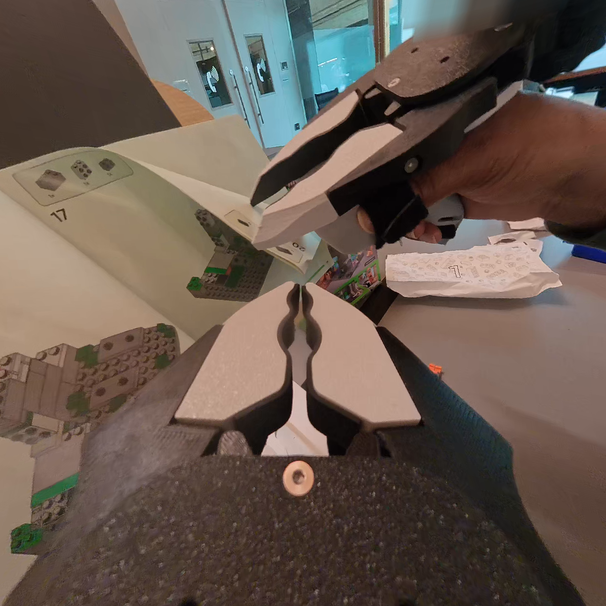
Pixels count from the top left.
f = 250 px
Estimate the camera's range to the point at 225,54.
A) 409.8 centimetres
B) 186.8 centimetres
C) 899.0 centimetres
A) 409.8 centimetres

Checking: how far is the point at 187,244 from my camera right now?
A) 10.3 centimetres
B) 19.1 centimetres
B) 19.1 centimetres

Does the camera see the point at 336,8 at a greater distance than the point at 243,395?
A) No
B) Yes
B) Yes

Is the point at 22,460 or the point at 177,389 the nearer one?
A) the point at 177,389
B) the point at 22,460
A) the point at 177,389

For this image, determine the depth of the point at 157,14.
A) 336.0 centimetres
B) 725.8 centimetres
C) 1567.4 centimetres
A) 336.0 centimetres

